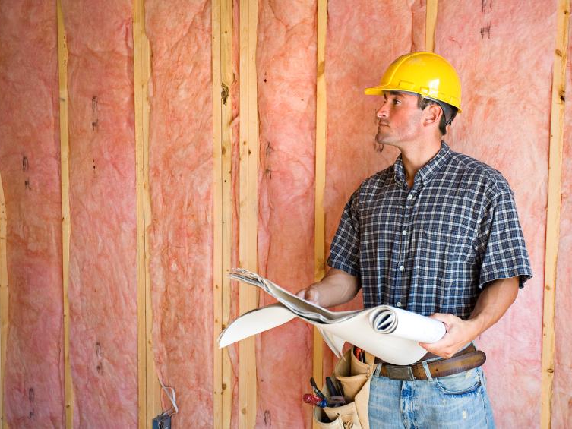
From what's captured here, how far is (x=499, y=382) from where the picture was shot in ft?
6.53

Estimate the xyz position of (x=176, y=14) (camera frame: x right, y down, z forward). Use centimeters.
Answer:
(-56, -102, 267)

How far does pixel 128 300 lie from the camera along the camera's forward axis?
2921mm

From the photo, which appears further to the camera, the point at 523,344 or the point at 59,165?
the point at 59,165

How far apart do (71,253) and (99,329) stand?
475 millimetres

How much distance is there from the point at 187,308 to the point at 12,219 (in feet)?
4.57

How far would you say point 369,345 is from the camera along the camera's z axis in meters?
1.49

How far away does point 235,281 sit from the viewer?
8.51 ft

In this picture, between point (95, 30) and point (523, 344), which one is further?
point (95, 30)

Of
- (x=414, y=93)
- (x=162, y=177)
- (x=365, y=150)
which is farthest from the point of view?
(x=162, y=177)

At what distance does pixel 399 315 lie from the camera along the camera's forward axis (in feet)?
4.23

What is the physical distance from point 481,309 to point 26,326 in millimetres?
2855

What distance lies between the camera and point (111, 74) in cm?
287

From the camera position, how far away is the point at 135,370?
2926 mm

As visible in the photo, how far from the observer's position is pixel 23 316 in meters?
3.31

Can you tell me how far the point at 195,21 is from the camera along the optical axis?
2619 millimetres

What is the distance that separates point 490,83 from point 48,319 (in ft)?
9.18

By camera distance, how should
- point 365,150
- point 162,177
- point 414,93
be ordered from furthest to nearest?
point 162,177 → point 365,150 → point 414,93

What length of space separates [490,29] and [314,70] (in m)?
0.76

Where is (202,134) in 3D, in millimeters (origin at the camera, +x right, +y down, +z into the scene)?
(-418, -403, 2623)

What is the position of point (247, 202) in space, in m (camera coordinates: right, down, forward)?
(-0.19, -0.06, 2.53)

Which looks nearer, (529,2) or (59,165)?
(529,2)

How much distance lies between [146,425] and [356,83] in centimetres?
215
